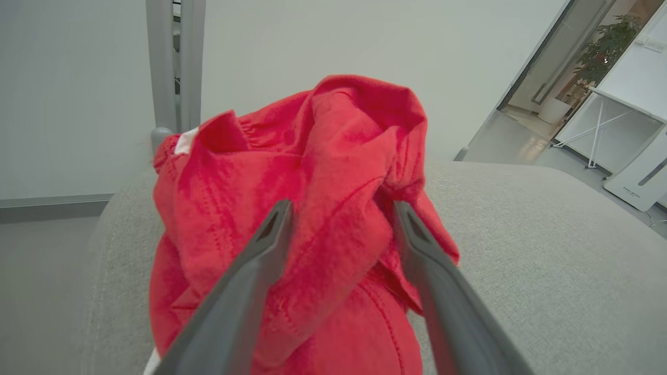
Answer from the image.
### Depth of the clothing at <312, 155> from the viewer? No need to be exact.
11 centimetres

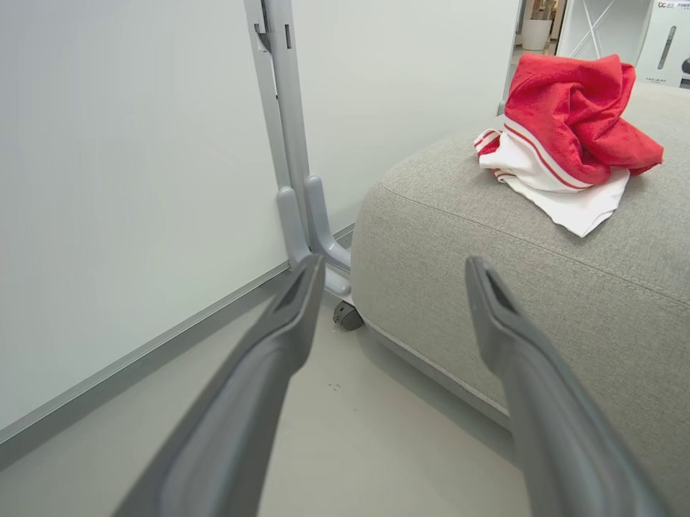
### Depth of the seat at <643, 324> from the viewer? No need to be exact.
26 centimetres

